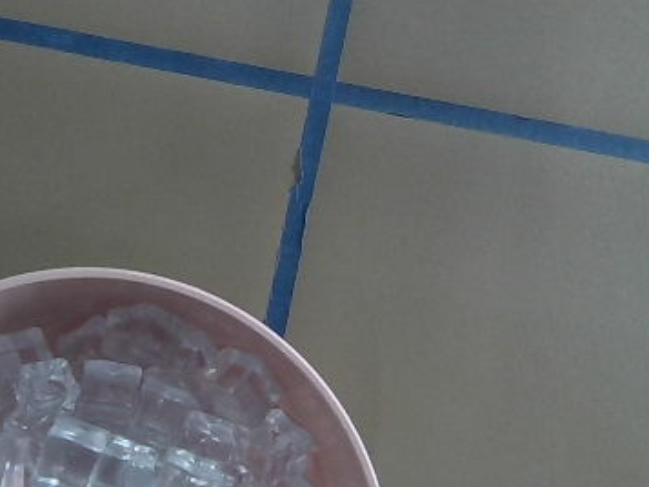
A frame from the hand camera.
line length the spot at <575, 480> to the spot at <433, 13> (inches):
8.6
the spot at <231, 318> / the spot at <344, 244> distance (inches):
4.3
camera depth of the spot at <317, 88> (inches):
15.1
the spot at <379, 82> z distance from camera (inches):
15.2
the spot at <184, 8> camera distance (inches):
14.9
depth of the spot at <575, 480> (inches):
15.2
